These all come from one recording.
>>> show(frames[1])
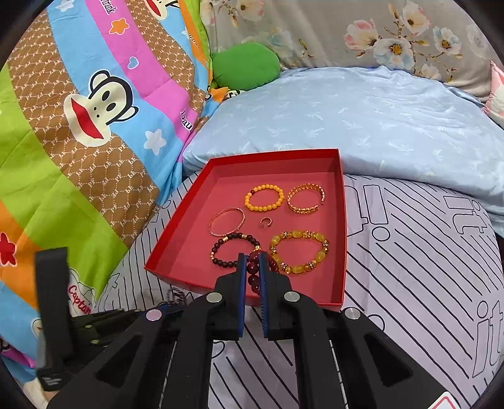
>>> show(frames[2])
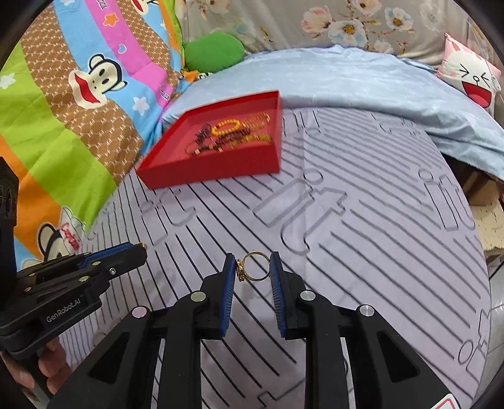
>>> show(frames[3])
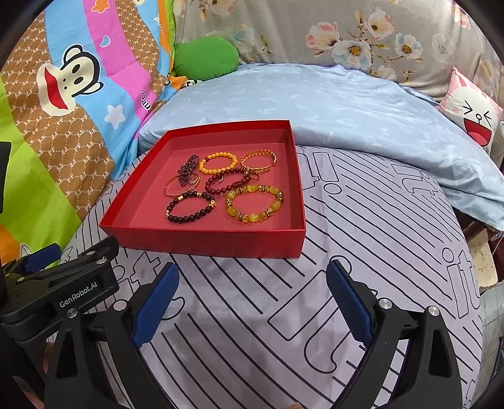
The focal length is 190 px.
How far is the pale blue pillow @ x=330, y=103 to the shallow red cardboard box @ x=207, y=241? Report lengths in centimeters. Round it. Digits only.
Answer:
45
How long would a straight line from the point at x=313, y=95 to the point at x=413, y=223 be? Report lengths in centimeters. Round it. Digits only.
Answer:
43
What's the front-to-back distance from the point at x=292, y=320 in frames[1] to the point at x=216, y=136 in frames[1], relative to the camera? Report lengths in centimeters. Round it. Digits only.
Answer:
39
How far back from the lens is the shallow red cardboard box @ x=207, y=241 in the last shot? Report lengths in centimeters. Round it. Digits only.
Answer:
18
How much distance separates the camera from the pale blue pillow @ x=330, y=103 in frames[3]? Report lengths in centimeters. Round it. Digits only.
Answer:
41
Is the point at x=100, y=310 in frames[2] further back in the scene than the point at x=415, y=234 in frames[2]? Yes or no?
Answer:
Yes.
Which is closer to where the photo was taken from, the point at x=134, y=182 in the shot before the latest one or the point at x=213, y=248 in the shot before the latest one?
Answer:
point at x=213, y=248 in the shot before the latest one
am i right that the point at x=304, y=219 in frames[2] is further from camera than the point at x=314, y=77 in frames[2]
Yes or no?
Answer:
No.
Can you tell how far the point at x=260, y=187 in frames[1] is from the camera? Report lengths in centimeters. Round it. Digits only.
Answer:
33
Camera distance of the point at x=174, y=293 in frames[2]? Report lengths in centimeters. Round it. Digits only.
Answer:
19
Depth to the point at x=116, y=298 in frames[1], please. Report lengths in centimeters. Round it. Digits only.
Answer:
26
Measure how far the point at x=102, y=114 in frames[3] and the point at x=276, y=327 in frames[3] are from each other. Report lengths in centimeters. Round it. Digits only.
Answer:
49
